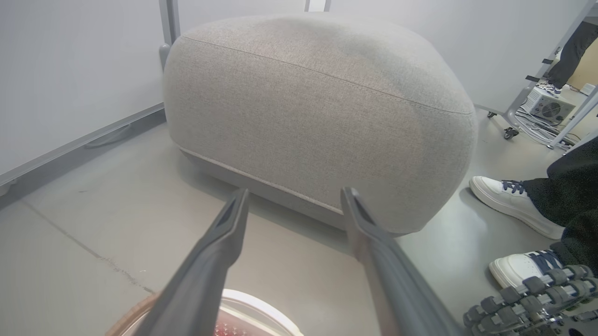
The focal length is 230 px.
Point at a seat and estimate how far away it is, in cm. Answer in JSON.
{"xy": [317, 112], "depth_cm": 32.2}
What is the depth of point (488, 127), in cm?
117.1
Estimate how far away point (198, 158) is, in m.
0.462
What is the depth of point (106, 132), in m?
0.566
